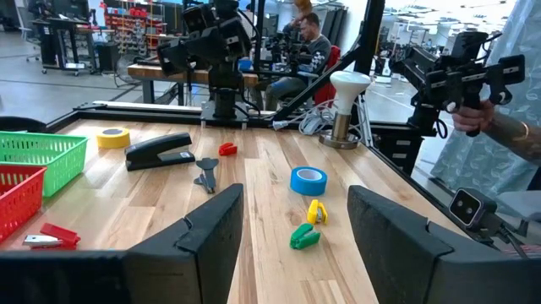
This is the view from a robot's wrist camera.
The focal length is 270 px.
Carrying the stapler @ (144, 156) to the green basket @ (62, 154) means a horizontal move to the left in the frame.
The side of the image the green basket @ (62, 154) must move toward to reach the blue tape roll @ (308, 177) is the right.
